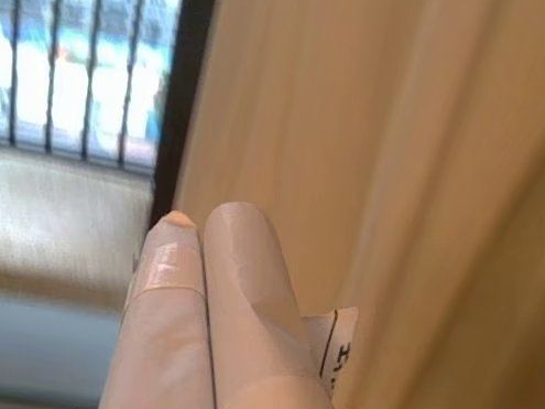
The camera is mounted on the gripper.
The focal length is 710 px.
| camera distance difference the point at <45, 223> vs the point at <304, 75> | 1.41m |
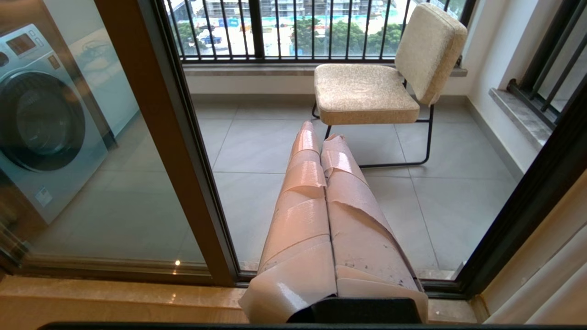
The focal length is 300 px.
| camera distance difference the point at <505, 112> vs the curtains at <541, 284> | 1.03m |
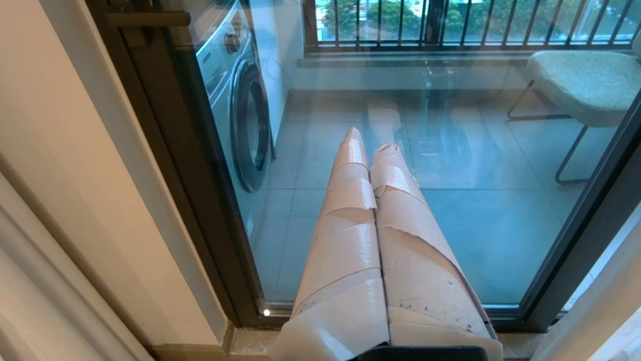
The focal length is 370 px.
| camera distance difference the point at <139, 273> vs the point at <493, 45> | 0.26m |
